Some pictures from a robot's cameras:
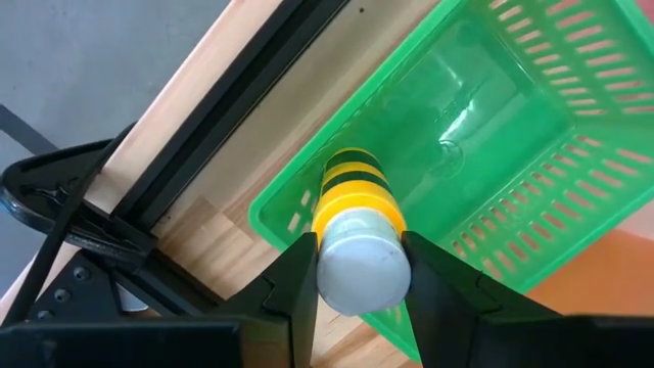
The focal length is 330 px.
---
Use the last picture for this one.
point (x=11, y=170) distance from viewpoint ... 16.5 cm
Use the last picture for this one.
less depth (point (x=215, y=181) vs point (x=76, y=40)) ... point (x=215, y=181)
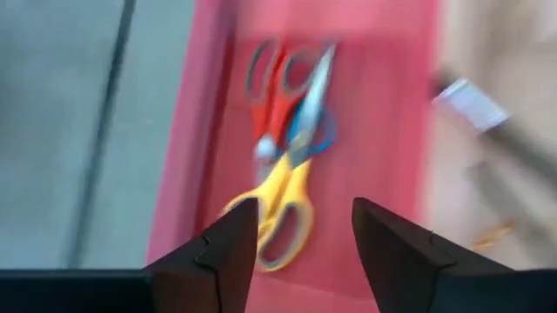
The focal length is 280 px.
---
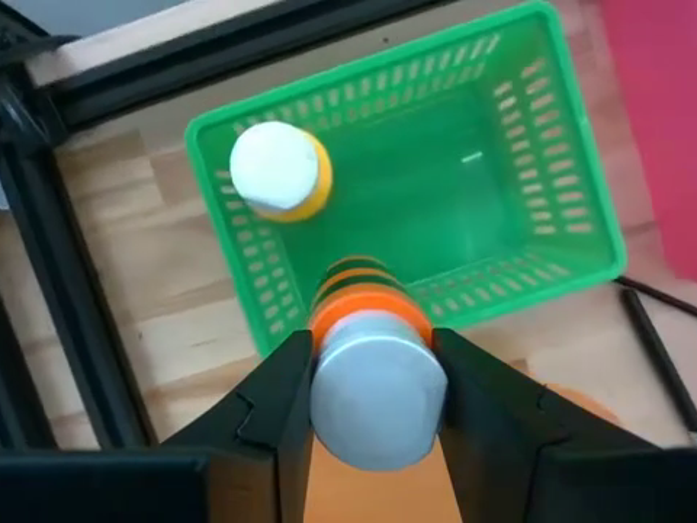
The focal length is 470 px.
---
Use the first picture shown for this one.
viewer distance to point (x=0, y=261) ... 117.4 cm
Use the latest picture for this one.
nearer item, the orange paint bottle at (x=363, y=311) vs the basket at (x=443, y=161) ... the orange paint bottle
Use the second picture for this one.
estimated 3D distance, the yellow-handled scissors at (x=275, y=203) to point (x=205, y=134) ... 9.2 cm
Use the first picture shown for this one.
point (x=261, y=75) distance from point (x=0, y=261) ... 156.6 cm
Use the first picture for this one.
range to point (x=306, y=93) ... 17.5 cm
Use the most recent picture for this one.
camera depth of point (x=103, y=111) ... 22.2 cm
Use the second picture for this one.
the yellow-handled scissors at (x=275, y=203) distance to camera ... 24.0 cm
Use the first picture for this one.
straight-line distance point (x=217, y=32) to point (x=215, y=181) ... 7.9 cm
